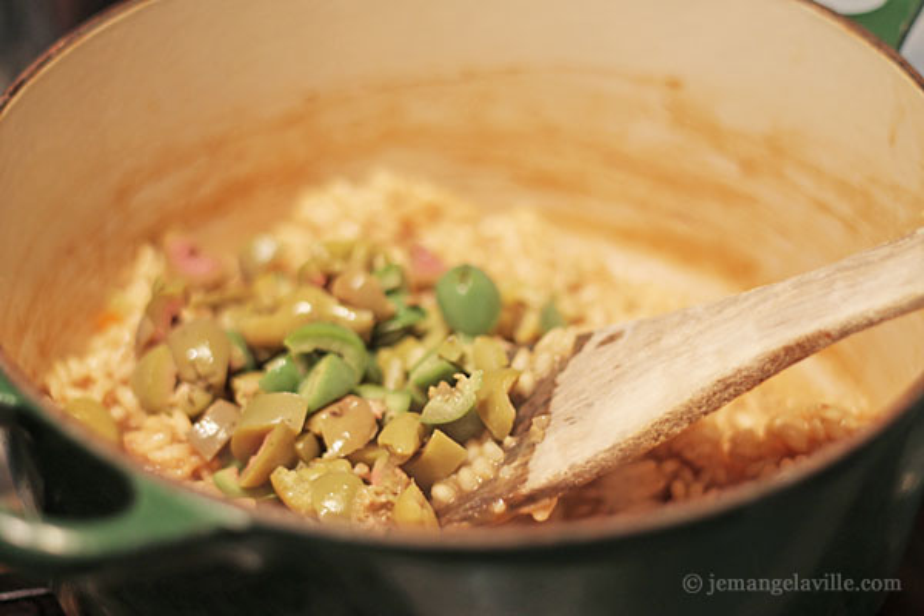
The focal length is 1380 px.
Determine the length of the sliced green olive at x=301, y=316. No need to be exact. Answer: I'd put the sliced green olive at x=301, y=316 at 31 mm.
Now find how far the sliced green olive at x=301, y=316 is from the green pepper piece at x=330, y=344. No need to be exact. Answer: It's about 10 mm.
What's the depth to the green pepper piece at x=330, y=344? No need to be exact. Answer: The green pepper piece at x=330, y=344 sits about 309 mm away.
